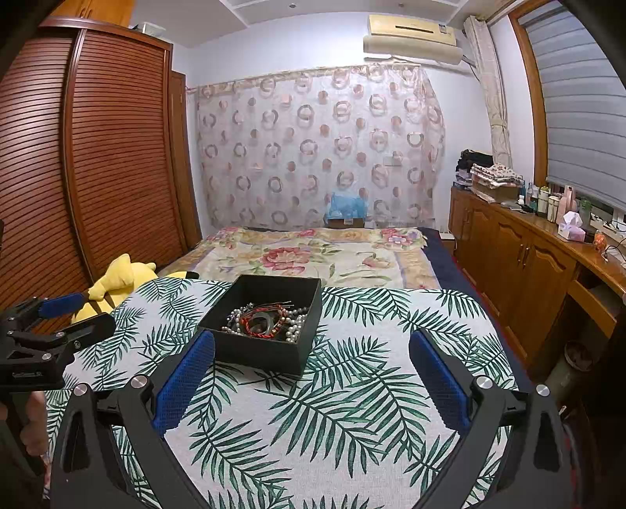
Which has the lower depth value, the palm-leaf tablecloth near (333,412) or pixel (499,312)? the palm-leaf tablecloth near (333,412)
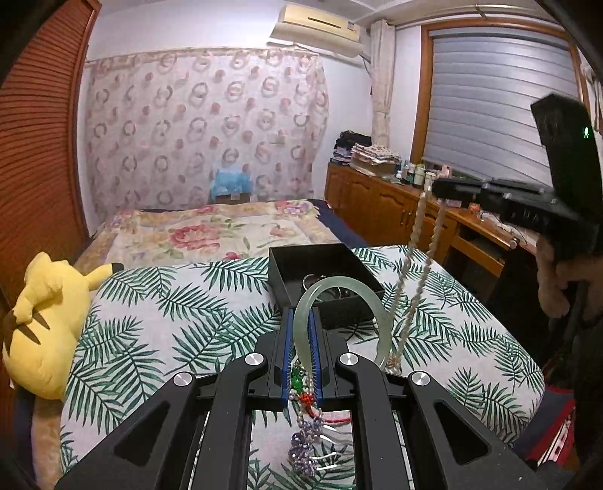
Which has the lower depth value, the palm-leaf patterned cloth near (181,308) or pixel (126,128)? the palm-leaf patterned cloth near (181,308)
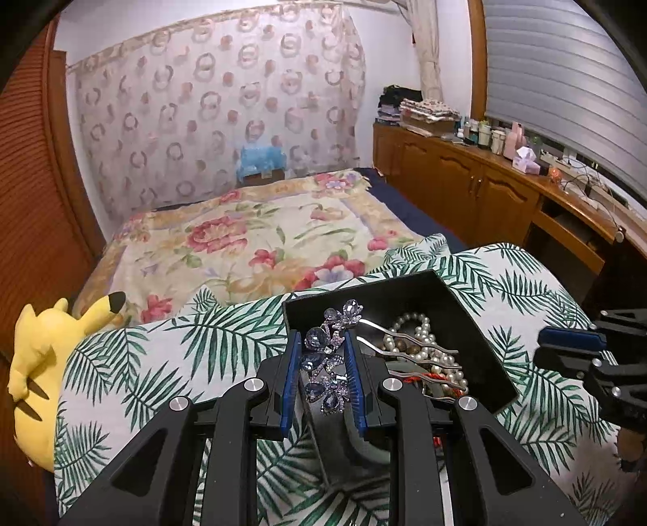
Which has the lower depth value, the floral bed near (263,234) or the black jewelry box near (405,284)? the black jewelry box
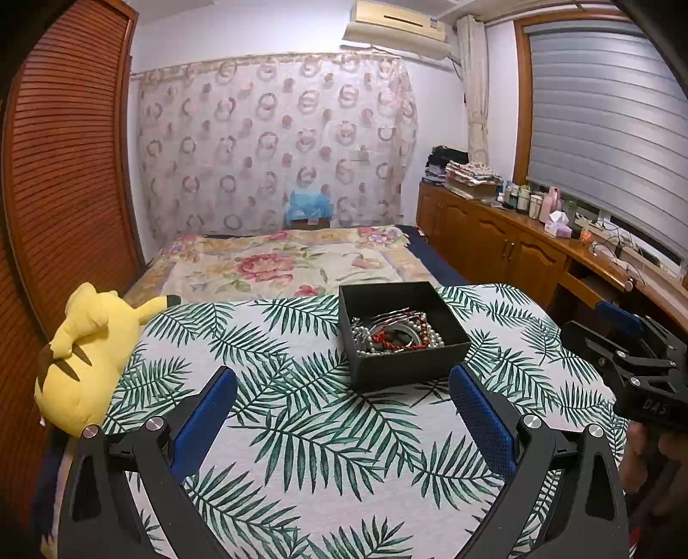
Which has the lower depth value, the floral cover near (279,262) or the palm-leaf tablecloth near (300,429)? the palm-leaf tablecloth
